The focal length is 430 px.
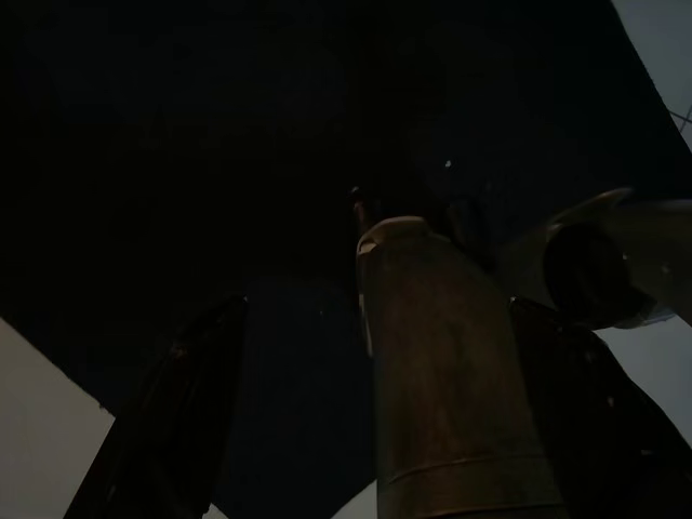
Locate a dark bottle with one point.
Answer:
(454, 389)

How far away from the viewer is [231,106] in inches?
20.97

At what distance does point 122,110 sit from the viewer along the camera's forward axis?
1.706 ft

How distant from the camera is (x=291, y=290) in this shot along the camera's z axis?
1.848ft

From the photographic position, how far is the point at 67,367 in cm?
54.9

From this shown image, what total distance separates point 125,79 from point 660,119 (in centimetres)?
75.2

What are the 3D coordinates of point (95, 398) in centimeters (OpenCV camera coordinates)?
(-32.6, 18.0, 55.7)

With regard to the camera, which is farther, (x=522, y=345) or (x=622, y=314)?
(x=622, y=314)

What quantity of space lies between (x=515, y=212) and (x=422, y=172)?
147mm

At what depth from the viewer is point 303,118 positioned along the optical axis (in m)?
0.55

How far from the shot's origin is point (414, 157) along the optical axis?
1.872 ft

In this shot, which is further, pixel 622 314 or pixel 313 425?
pixel 313 425

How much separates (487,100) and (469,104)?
0.03 metres

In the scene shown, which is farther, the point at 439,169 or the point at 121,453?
the point at 439,169

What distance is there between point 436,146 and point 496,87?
0.12 meters

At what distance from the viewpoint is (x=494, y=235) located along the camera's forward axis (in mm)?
602

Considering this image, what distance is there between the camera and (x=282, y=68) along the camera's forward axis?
0.54 m

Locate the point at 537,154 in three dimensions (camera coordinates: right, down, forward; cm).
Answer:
(26.7, -14.8, 60.0)
